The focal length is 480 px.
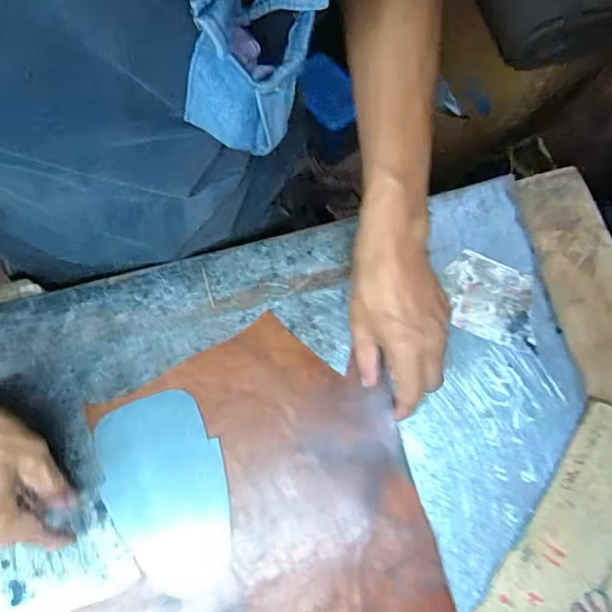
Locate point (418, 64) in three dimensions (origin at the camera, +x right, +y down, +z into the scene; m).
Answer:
(0.076, -0.164, 0.336)

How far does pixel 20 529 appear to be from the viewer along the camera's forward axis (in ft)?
1.061

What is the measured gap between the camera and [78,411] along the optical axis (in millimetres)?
417

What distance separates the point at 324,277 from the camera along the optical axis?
45.0 cm

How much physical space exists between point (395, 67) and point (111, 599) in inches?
18.22

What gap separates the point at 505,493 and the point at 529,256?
21.6 centimetres

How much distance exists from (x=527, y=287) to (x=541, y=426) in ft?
0.416

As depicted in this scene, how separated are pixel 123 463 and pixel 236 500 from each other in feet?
0.339

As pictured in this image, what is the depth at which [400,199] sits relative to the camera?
34.9 centimetres

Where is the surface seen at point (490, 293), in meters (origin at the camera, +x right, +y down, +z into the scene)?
(0.172, -0.010, 0.447)

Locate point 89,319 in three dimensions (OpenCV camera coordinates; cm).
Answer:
(-20.0, 1.3, 43.5)

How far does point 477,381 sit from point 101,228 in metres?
0.344

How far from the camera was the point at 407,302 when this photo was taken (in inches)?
13.95

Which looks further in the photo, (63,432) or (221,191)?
(63,432)

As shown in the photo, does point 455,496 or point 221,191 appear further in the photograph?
point 455,496

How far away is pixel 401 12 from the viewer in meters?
0.331

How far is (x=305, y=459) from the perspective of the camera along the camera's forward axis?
1.350 feet

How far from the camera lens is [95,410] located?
41.7cm

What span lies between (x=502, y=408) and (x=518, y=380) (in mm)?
29

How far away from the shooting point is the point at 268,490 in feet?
1.320
